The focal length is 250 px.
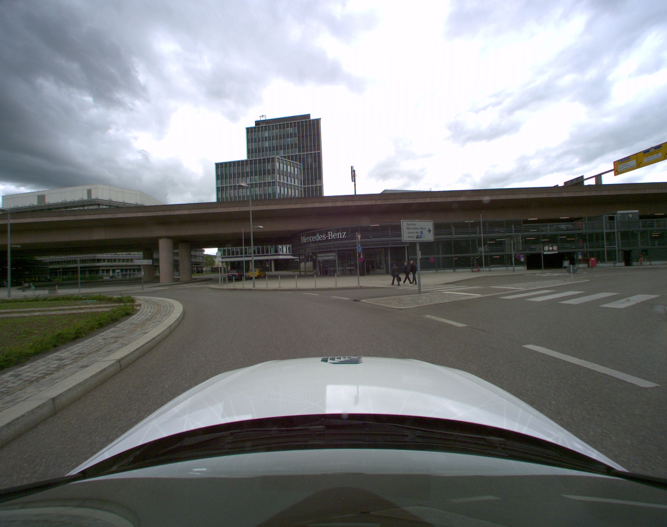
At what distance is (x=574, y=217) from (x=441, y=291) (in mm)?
43532

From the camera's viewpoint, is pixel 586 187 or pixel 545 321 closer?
pixel 545 321

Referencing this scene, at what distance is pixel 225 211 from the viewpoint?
37.1 metres

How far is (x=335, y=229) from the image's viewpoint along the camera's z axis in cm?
4168

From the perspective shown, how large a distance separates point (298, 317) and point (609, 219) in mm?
50523

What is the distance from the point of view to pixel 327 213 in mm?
40385

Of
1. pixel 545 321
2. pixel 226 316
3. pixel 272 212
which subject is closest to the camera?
pixel 545 321

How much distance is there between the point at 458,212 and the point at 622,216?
2316 cm

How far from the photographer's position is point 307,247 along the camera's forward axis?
133 feet

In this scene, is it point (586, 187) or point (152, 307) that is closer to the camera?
point (152, 307)

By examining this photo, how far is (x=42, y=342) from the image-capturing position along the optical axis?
4480mm

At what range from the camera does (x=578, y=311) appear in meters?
6.96

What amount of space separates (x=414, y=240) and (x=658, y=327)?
270 inches

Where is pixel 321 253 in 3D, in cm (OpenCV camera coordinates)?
(-259, -129, 3965)

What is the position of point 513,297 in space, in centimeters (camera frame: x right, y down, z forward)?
(712, 142, 1013)

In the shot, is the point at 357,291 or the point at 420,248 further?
the point at 420,248

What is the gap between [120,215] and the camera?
37.8 meters

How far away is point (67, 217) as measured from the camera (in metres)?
38.3

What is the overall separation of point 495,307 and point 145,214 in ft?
150

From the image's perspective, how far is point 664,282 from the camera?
1290 cm

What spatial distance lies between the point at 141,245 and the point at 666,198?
9941 cm

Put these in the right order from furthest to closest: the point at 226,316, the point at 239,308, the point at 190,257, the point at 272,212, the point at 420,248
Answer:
the point at 190,257 → the point at 272,212 → the point at 420,248 → the point at 239,308 → the point at 226,316

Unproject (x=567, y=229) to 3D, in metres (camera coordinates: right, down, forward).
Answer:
(32.03, -4.45, 34.85)
